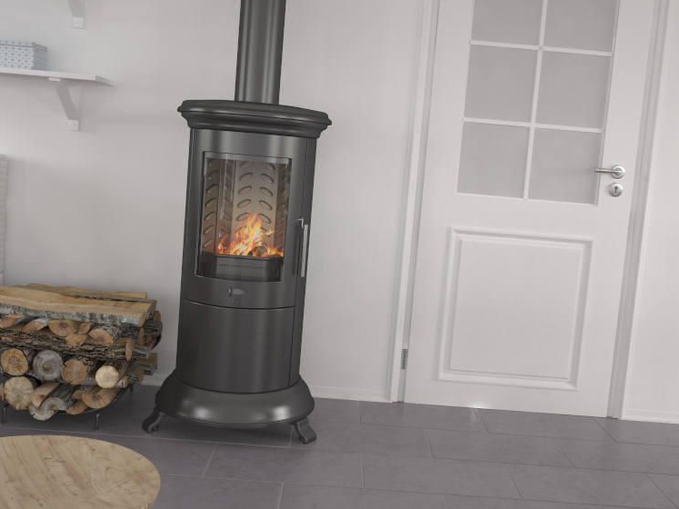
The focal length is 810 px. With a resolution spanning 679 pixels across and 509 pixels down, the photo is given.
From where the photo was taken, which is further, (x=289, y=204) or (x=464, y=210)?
(x=464, y=210)

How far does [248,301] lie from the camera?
280 centimetres

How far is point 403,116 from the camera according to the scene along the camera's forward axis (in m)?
3.30

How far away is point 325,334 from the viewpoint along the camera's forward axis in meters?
3.42

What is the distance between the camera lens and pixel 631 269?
11.1 feet

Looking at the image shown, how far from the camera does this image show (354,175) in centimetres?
334

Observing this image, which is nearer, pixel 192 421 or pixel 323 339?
pixel 192 421

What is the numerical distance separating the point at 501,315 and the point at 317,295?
78 cm

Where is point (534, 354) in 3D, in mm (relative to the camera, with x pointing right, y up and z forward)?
(835, -429, 3429)

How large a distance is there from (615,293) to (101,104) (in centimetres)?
228

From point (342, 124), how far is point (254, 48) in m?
0.60

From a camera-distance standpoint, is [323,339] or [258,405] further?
[323,339]

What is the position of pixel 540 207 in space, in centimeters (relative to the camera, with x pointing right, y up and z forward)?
(84, 20, 335)

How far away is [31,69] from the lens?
10.2 ft

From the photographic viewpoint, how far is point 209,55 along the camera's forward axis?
3279 millimetres

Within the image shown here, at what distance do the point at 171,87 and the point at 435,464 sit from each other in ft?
5.93

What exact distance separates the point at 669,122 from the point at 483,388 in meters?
1.36

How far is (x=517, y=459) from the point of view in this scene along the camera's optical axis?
9.49ft

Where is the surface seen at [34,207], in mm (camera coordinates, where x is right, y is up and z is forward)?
(-1255, 194, 3362)

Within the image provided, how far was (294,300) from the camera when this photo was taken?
2.90 metres

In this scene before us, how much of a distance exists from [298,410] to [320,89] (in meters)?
1.29
